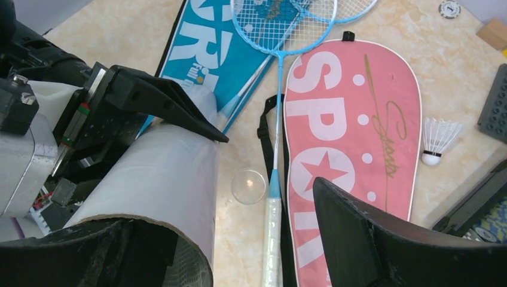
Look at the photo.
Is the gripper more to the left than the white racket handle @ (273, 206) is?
Yep

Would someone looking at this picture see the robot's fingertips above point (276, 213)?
Yep

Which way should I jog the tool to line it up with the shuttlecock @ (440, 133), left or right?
right

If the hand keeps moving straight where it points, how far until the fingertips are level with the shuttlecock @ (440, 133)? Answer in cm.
20.2

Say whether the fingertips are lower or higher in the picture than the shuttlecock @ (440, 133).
Lower

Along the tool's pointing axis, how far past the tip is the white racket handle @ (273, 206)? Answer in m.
0.115

